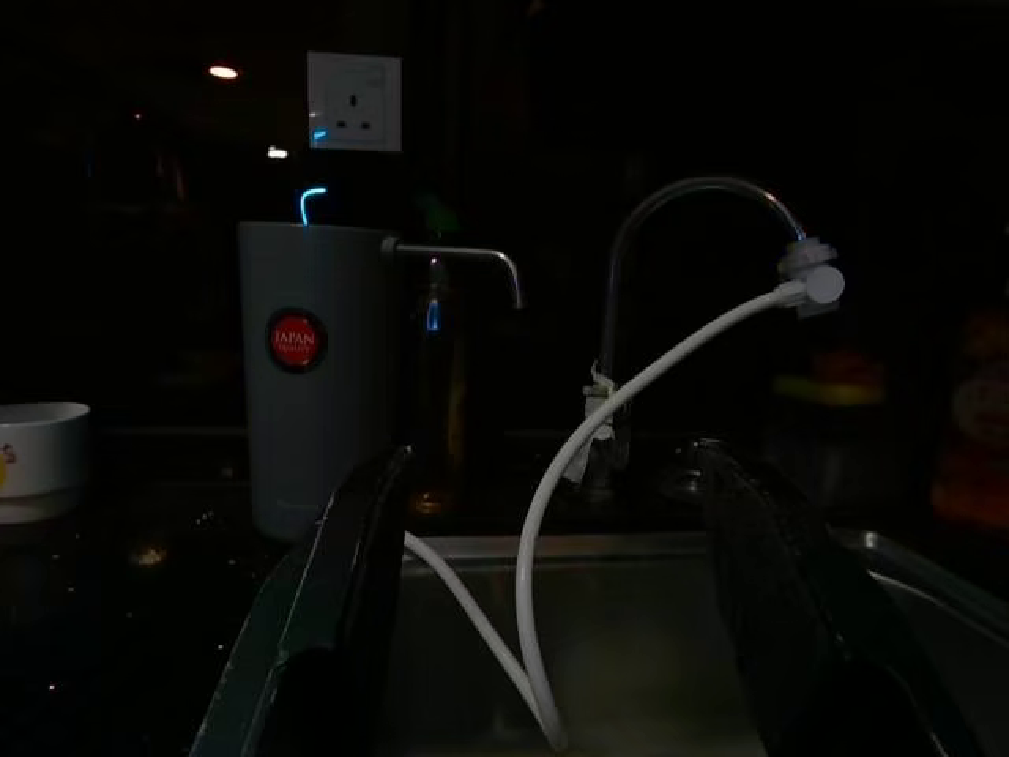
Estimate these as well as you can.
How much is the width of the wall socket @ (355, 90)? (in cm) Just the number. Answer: 8.2
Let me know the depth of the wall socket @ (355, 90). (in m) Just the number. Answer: 0.565
